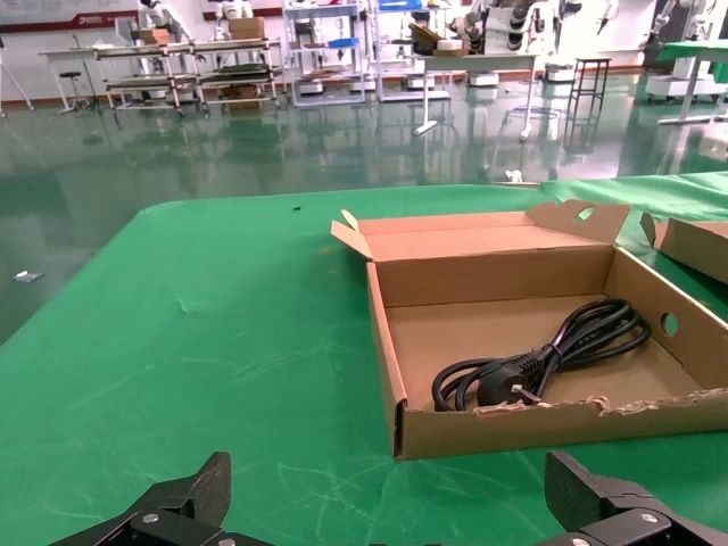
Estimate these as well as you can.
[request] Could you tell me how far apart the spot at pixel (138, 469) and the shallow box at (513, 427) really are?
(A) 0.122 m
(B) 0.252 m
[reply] (B) 0.252 m
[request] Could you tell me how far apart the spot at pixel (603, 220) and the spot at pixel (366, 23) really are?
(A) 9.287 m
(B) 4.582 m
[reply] (B) 4.582 m
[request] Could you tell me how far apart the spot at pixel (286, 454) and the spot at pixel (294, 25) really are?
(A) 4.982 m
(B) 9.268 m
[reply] (A) 4.982 m
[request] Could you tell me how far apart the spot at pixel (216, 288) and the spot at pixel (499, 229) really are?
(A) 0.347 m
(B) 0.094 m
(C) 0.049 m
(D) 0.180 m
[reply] (A) 0.347 m
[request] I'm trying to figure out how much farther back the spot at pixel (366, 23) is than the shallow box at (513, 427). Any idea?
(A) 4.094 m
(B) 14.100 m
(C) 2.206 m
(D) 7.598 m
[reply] (A) 4.094 m
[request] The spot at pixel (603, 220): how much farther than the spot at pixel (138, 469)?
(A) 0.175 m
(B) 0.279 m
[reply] (A) 0.175 m
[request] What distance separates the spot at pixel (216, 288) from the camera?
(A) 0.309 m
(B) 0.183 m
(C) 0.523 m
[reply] (C) 0.523 m
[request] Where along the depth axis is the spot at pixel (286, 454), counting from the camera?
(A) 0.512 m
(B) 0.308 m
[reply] (B) 0.308 m
